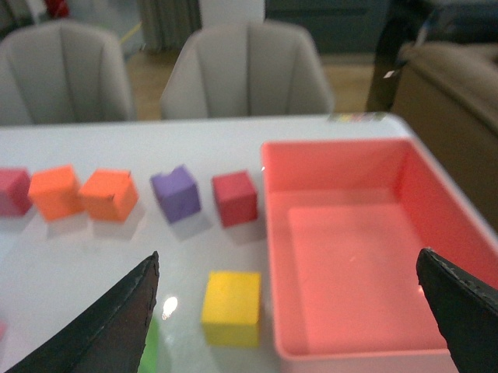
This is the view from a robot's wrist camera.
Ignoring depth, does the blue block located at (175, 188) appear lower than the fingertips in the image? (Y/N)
N.
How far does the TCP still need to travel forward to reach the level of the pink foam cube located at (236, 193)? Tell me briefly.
It's 32.8 cm.
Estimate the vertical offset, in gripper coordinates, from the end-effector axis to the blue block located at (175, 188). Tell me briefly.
It's 16.9 cm down.
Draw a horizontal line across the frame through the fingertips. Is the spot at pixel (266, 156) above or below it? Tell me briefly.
In the frame, the spot at pixel (266, 156) is above the fingertips.
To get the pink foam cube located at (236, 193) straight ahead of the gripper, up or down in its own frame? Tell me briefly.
It's down in the gripper's frame.
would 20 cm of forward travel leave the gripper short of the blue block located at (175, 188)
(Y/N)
Y
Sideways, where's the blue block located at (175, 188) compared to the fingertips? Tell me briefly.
12.4 cm left.
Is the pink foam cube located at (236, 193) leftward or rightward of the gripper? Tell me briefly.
Hmm, left.
